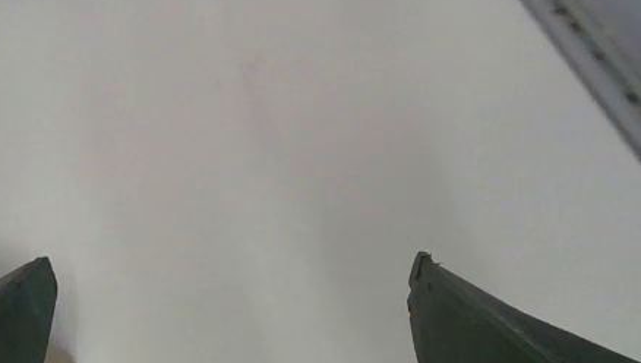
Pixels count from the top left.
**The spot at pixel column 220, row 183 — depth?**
471 mm.

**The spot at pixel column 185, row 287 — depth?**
428 mm.

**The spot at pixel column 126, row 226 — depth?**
464 mm.

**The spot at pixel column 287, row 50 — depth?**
532 mm.

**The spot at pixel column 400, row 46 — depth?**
514 mm.

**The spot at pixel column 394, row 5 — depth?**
540 mm.

